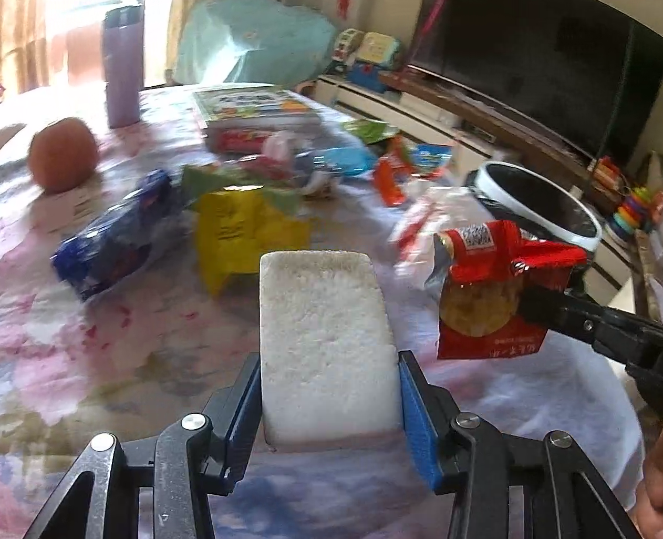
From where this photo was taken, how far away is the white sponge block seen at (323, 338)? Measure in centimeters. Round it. It's about 11 centimeters away.
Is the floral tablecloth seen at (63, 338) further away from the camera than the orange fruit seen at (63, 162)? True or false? false
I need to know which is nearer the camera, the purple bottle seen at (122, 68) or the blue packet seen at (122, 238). The blue packet, it seems.
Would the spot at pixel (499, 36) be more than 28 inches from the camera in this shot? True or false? true
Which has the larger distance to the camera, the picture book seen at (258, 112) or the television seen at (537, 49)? The television.
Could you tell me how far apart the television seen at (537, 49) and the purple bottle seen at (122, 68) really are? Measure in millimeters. My estimate is 1472 millimeters.
